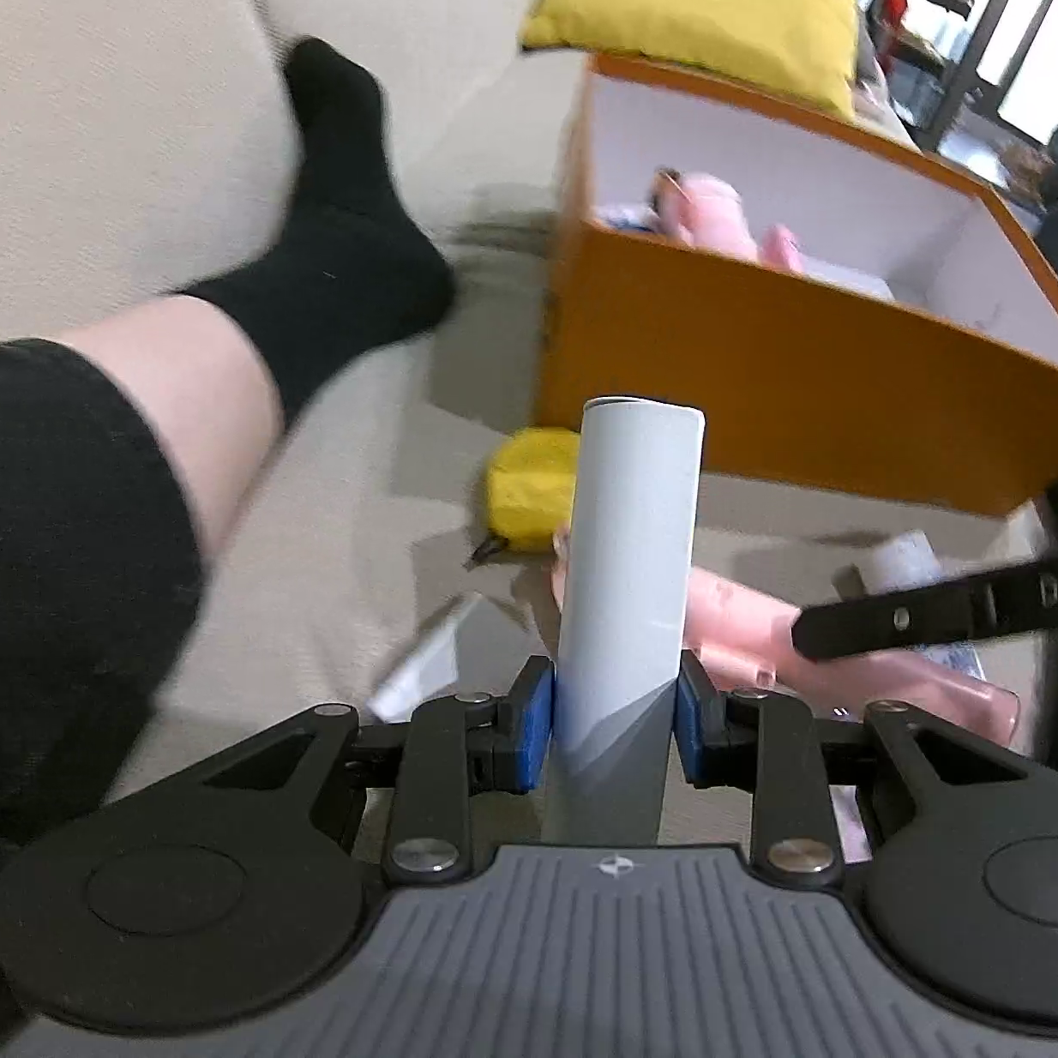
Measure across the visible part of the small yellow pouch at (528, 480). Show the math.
Physical size ≈ 5.7 cm
Opposite edges: (520, 554), (534, 428)
Apparent size = √((534 − 520)² + (554 − 428)²) = 127 px
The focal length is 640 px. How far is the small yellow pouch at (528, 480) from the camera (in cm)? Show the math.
Distance from the camera = focal length × physical size ÷ apparent size = 640 × 5.7 ÷ 127 = 28.7 cm
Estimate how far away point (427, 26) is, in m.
0.45
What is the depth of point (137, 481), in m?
0.15
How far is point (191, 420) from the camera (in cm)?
18.4
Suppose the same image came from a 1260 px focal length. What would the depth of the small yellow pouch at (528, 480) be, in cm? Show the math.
Distance from the camera = focal length × physical size ÷ apparent size = 1260 × 5.7 ÷ 127 = 56.6 cm
